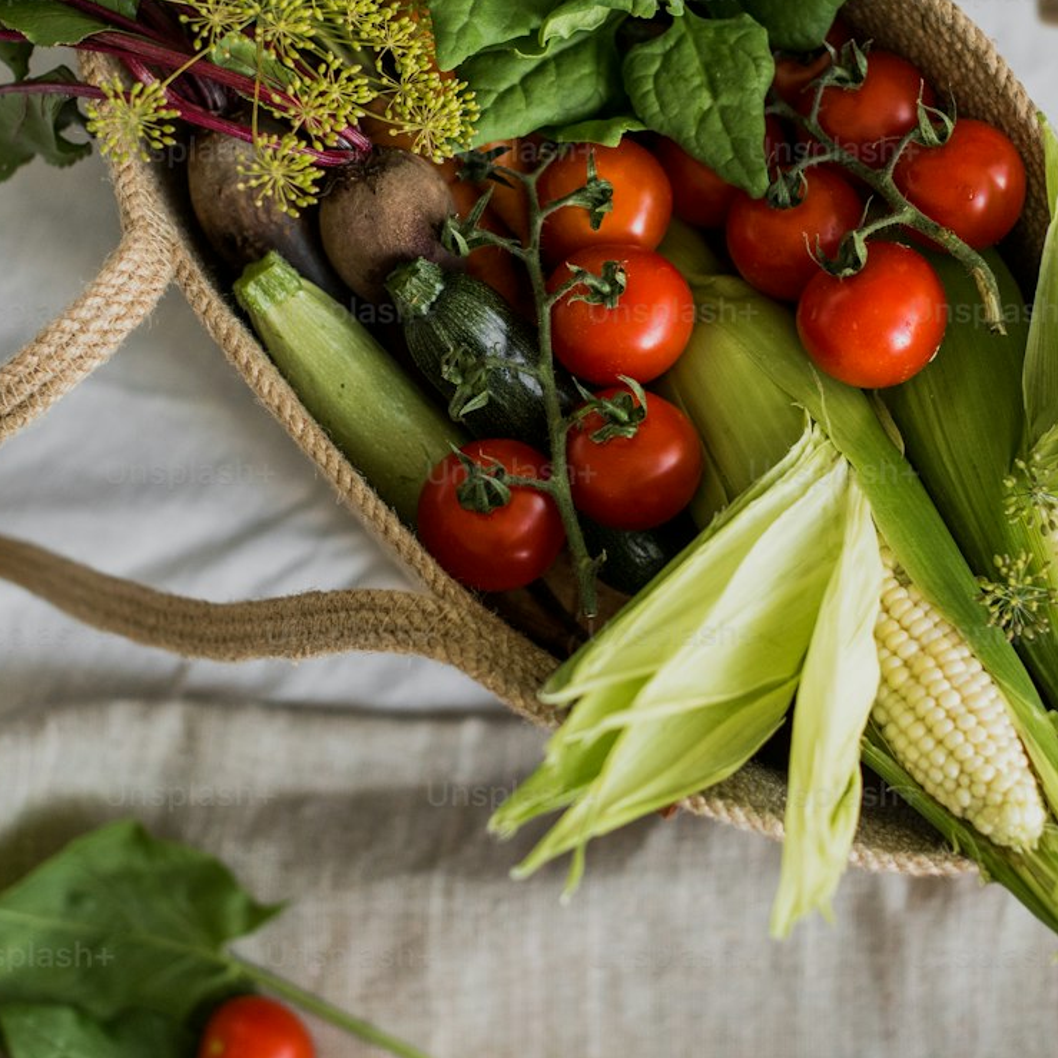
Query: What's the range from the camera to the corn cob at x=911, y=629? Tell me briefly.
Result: From where the picture was taken, the corn cob at x=911, y=629 is about 68.5 cm away.
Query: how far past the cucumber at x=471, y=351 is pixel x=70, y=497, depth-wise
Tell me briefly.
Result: Along the optical axis, pixel x=70, y=497 is offset behind the cucumber at x=471, y=351 by 18.8 cm.
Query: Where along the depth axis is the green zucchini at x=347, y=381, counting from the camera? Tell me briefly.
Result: The range from the camera to the green zucchini at x=347, y=381 is 73.6 cm.
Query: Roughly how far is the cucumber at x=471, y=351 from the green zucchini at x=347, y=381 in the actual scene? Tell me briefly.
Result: From the cucumber at x=471, y=351 to the green zucchini at x=347, y=381 it is 4.4 cm.
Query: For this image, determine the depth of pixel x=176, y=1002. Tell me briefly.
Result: In camera coordinates, pixel x=176, y=1002 has a depth of 85.2 cm.
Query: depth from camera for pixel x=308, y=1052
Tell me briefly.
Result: Pixel x=308, y=1052 appears at a camera distance of 84.2 cm.
